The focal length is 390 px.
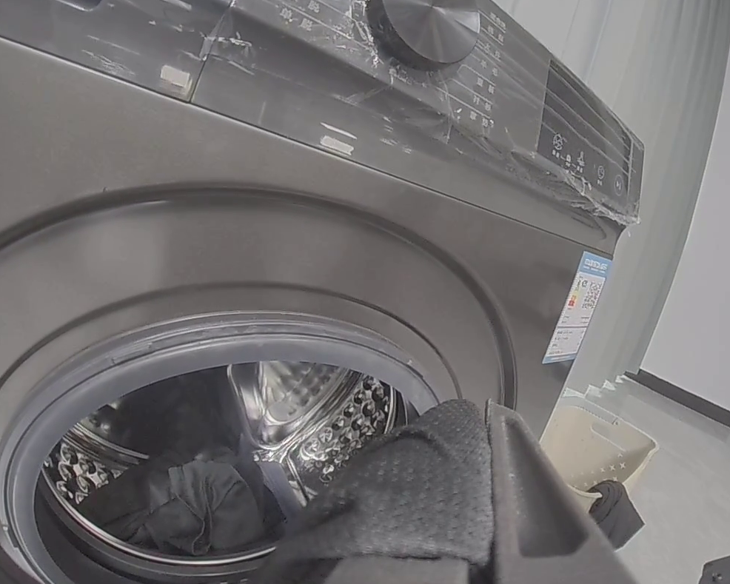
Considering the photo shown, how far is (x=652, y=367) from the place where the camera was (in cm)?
197.5

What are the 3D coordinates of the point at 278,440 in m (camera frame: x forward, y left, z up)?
(0.626, 0.143, -0.237)

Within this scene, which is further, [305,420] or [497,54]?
[305,420]

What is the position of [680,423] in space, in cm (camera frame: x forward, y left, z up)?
(158.6, -158.1, -79.5)

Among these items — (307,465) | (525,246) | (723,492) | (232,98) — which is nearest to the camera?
(232,98)

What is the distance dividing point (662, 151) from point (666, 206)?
1.096ft

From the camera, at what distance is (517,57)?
0.634 feet

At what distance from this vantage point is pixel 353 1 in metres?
0.140

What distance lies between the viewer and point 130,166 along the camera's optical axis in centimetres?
14.1

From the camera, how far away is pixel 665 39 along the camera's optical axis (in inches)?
40.77

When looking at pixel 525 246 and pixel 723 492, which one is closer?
pixel 525 246

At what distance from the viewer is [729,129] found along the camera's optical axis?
1.490 metres

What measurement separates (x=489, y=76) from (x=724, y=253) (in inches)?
95.57

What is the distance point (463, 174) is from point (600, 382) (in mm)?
2029

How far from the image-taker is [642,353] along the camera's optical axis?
198.7cm

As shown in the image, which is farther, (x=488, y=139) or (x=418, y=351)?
(x=418, y=351)

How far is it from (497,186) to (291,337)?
14.9 centimetres

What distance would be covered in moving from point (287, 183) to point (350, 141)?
0.035 metres

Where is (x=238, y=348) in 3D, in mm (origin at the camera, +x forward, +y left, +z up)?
(198, 63, -29)

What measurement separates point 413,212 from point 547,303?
0.165 meters

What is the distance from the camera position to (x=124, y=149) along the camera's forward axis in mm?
138

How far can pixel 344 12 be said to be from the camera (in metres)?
0.140

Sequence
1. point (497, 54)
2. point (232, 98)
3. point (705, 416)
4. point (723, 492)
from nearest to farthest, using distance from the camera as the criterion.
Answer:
1. point (232, 98)
2. point (497, 54)
3. point (723, 492)
4. point (705, 416)
